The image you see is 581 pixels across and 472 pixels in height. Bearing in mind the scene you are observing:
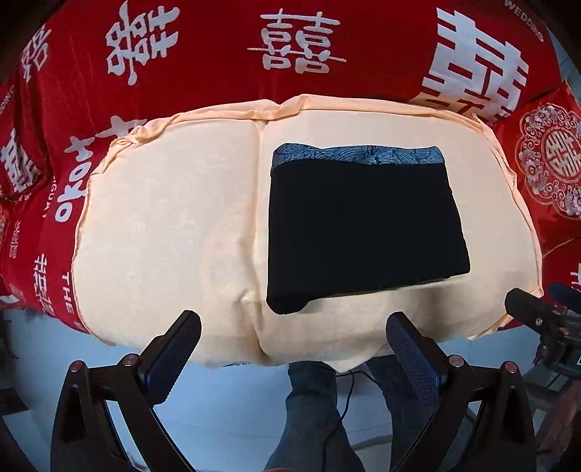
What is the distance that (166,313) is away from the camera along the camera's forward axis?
32.4cm

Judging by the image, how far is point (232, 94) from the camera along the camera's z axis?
1.300 ft

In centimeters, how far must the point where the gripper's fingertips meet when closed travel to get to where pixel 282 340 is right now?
22.3

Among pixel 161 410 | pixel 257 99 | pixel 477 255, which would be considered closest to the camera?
pixel 477 255

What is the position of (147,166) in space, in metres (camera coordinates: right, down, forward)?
(-0.316, -0.176, 0.393)

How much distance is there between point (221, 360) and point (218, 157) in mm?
375

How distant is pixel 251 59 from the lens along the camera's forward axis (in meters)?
0.314

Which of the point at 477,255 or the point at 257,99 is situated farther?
the point at 257,99

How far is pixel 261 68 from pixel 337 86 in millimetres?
165

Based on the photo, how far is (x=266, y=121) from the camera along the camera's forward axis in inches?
16.83

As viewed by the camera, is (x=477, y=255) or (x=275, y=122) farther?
(x=275, y=122)

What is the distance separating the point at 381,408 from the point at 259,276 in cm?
95.5

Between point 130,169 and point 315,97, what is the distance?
0.446 m

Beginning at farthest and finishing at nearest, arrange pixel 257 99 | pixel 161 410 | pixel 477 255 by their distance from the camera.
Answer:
1. pixel 161 410
2. pixel 257 99
3. pixel 477 255

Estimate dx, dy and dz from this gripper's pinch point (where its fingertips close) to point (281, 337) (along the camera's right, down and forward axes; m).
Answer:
(-0.015, 0.105, 0.193)

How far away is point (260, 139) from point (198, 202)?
179 millimetres

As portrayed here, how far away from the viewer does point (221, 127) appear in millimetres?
416

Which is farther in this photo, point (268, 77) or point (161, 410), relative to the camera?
point (161, 410)

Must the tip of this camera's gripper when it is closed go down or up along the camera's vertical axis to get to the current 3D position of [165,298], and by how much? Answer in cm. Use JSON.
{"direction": "down", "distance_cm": 5.4}

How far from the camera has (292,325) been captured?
0.321 meters

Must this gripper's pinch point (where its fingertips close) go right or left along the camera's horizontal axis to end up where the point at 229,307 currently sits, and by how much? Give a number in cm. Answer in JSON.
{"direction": "left", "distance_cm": 9.5}

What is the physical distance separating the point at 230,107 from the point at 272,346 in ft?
1.614

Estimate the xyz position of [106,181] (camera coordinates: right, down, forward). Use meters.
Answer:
(-0.450, -0.158, 0.386)

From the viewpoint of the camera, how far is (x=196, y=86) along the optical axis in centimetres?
35.8

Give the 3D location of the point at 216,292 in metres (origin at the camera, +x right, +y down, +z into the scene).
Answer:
(-0.118, 0.072, 0.331)

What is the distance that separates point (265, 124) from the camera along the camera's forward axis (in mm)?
426

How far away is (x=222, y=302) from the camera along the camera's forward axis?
1.072 feet
